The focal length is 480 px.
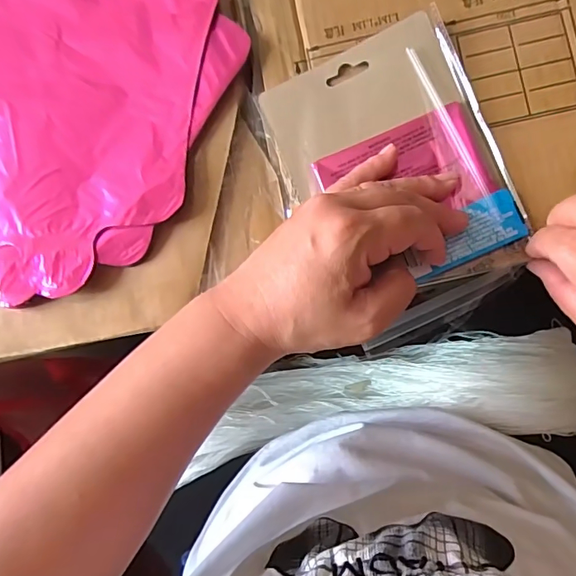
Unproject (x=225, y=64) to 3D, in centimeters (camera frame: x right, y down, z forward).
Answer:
(-3.8, -14.0, 32.1)

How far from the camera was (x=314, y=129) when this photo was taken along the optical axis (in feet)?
1.014

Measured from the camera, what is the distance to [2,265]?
0.318 meters

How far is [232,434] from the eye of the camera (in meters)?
0.439

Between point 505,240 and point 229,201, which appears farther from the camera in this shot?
point 229,201

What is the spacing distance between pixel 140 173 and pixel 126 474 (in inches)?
7.08

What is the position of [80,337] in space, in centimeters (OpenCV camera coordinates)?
(-12.6, 3.2, 30.9)

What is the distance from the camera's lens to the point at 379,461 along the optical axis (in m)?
0.351

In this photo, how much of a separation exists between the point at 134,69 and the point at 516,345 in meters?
0.377

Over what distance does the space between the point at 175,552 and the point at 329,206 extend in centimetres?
37.5

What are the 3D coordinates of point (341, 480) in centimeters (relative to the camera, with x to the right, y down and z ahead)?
(4.1, 14.7, 35.1)

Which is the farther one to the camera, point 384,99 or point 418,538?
point 384,99

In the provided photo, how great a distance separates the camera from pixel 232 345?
0.787 feet

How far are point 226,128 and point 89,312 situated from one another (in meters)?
0.144

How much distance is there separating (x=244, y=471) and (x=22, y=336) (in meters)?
0.204

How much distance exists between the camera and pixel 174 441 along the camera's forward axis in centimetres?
23.9

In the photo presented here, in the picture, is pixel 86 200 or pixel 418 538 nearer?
pixel 418 538

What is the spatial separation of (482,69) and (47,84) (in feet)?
0.917

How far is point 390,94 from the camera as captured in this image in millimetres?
298

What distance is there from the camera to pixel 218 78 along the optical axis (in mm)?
321

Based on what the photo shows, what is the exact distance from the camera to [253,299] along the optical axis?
242 mm

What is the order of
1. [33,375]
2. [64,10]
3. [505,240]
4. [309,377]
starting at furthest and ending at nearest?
[33,375] → [309,377] → [64,10] → [505,240]

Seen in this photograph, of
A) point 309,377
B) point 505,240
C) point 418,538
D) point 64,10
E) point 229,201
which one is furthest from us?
point 309,377
